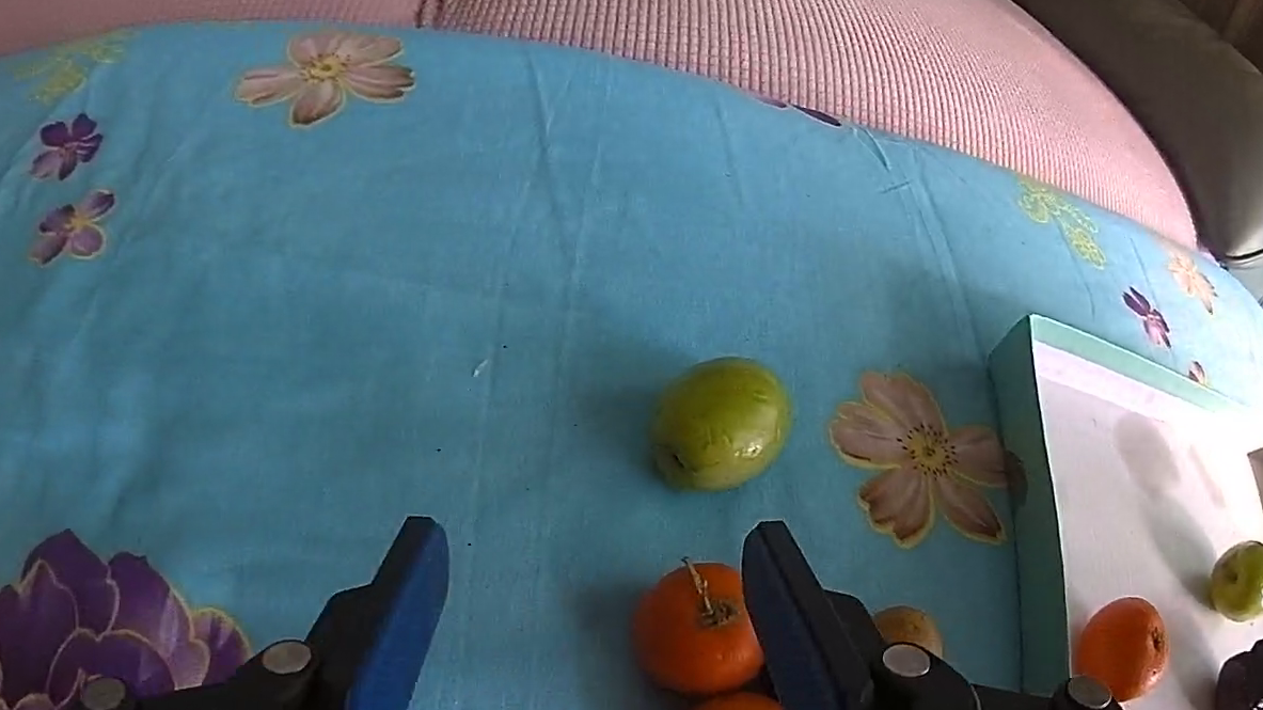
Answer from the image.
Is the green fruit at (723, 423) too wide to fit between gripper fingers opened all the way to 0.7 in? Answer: Yes
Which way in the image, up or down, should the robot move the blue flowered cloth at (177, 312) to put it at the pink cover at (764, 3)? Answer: Up
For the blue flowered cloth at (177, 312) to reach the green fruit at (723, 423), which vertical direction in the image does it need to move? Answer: Down
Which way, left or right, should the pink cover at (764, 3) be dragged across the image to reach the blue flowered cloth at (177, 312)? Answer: Left
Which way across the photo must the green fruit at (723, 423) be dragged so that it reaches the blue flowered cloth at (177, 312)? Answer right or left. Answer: Left
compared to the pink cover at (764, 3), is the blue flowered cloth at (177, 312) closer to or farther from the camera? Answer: Closer
